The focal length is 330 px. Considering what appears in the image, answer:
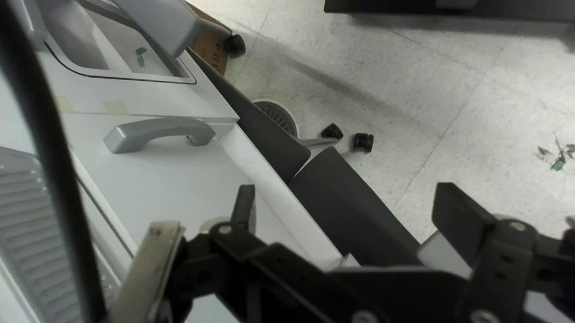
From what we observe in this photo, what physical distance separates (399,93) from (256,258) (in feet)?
2.982

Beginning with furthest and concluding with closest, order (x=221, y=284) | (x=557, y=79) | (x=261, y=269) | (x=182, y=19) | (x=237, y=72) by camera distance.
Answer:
(x=237, y=72) → (x=557, y=79) → (x=182, y=19) → (x=221, y=284) → (x=261, y=269)

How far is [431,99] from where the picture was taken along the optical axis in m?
0.890

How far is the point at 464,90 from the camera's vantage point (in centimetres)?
86.3

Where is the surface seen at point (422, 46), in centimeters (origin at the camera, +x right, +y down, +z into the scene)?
(36.3, -30.8, 88.3)

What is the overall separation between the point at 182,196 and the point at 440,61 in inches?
32.87

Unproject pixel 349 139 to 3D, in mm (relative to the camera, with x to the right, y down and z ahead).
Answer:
(185, -66, 967)

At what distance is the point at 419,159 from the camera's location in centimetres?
91.6

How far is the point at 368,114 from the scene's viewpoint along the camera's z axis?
94.7cm

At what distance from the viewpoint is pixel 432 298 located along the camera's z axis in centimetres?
8.5

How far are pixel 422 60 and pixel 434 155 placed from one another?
0.856 feet

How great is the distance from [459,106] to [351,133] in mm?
291

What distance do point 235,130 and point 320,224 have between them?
0.620ft

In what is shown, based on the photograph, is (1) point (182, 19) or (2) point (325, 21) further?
(2) point (325, 21)

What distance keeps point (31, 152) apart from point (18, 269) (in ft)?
0.233

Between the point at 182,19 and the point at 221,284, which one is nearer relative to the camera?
the point at 221,284

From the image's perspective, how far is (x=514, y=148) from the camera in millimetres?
840

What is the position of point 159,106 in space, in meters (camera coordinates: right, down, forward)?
(-0.131, -0.056, 0.340)

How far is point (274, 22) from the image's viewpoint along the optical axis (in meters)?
1.000

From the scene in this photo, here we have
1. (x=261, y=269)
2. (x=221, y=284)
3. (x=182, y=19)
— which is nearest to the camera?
(x=261, y=269)

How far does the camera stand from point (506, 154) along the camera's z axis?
2.777ft

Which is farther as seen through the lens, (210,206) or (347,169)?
(347,169)

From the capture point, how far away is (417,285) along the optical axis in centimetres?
9.0
